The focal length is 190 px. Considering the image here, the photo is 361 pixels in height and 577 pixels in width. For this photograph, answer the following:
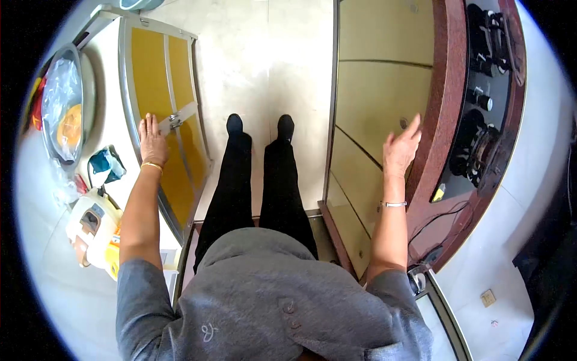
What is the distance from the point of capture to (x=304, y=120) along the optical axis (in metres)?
1.054

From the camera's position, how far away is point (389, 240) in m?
0.352

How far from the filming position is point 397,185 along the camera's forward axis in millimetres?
364

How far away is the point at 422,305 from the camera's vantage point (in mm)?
739

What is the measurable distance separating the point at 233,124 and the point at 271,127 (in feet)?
0.738

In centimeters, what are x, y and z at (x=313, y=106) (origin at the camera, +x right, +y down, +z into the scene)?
(8.0, -43.6, 99.9)

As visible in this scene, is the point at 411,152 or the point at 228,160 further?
the point at 228,160

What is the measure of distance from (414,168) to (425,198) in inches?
3.99

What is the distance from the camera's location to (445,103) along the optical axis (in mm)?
266

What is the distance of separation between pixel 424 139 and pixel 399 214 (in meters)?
0.179

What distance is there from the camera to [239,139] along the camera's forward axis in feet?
3.260

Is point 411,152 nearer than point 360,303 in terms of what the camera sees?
No

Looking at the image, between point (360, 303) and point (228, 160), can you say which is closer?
point (360, 303)

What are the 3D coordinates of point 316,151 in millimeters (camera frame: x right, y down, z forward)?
(105, -201, 1184)

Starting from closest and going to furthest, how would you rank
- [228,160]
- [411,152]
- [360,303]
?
[360,303]
[411,152]
[228,160]

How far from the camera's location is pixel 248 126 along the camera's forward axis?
1.016 m

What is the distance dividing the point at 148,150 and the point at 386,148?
55.5cm

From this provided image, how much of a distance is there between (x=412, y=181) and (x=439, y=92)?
0.230m

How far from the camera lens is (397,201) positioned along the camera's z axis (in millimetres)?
361

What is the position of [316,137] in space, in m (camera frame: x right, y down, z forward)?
(0.102, -0.277, 1.126)

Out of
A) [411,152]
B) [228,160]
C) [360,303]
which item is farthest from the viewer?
[228,160]

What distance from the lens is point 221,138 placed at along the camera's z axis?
100.5cm

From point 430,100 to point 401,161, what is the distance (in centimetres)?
15.6
